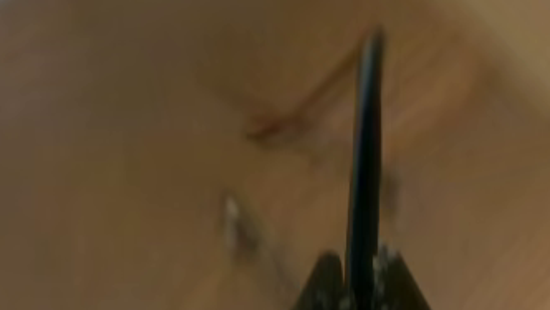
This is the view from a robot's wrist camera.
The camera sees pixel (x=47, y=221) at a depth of 43.5 centimeters.
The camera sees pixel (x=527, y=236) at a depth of 44.1 centimeters.
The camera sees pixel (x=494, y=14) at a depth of 48.0 centimeters.
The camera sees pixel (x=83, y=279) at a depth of 42.1 centimeters.
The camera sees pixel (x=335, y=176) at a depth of 45.3 centimeters.
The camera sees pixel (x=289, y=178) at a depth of 45.2 centimeters.
